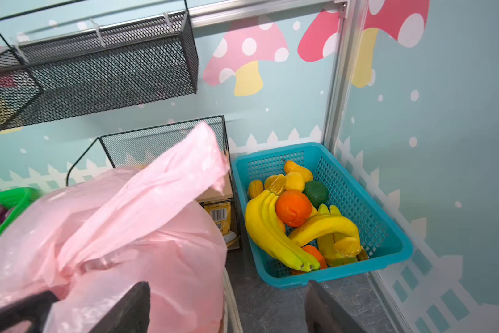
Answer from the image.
(1) What lateral offset separates the yellow snack packet at pixel column 219, row 215 from the gripper's fingertips? No need to be exact.
Solution: left 11 mm
(2) i need the depth for the yellow snack packet at pixel column 219, row 215
No need to be exact.
Solution: 445 mm
